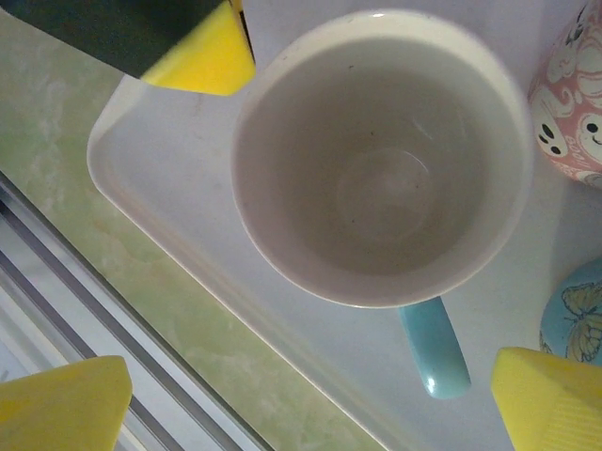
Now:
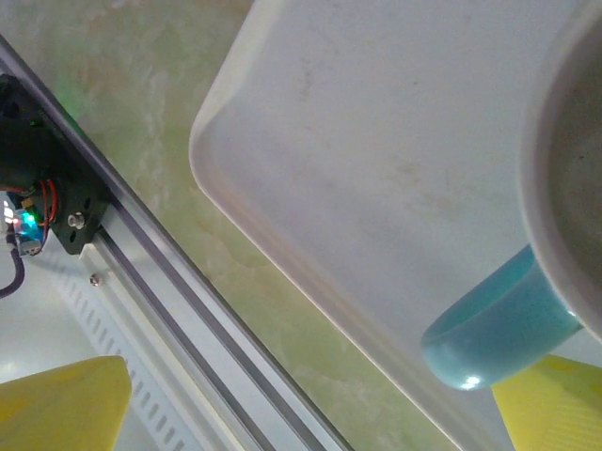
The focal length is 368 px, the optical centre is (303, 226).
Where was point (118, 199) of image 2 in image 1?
[5, 205]
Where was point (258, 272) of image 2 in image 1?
[153, 265]
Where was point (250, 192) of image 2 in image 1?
[147, 192]
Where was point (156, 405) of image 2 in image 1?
hidden
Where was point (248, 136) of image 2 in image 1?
[146, 143]
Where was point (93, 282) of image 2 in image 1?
out of view
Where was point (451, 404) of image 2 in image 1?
[316, 359]
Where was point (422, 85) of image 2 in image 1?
hidden
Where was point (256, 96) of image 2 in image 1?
[153, 108]
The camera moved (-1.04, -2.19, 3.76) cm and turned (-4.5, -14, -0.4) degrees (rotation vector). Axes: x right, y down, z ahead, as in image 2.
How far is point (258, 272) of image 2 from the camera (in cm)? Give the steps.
In image 1: (153, 265)
Lens distortion: small
Corrected for the turn = (153, 265) rotated by (4.5, 14, 0.4) degrees = (250, 234)
Shift in y = 234 - 272 = -38 px
Pixels from centre = 234 - 226 = 8 px
Depth = (focal length * move down - pixels from centre * move ahead) / shift = (368 * (-2.19) - 8 * 3.76) / (-38) = (-805.92 - 30.08) / (-38) = -836 / (-38) = 22.0 cm
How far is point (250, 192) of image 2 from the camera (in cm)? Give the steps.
In image 1: (147, 192)
Lens distortion: small
Corrected for the turn = (147, 192) rotated by (4.5, 14, 0.4) degrees = (244, 165)
Shift in y = 165 - 192 = -27 px
Pixels from centre = 165 - 226 = -61 px
Depth = (focal length * move down - pixels from centre * move ahead) / shift = (368 * (-2.19) - (-61) * 3.76) / (-27) = (-805.92 - (-229.36)) / (-27) = -576.56 / (-27) = 21.4 cm
